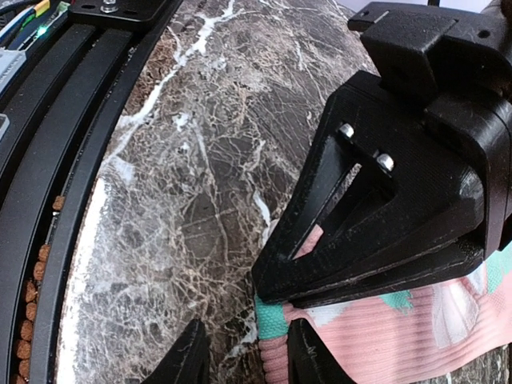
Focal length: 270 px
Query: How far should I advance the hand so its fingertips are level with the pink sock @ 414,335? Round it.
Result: 1 centimetre.
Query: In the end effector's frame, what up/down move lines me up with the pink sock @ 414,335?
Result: Shift 32 mm down.
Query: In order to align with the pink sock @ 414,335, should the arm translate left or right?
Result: Right.
